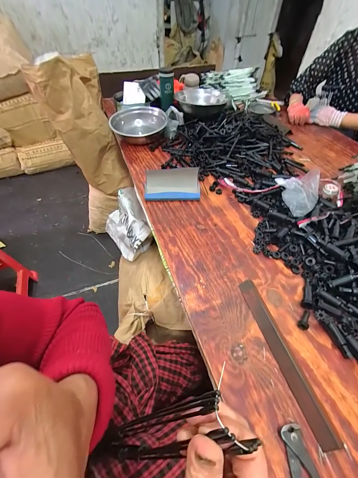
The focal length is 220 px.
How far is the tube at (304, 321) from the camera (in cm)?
41.7
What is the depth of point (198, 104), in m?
0.861
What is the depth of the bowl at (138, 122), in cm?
88.9
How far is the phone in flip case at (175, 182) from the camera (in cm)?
65.0
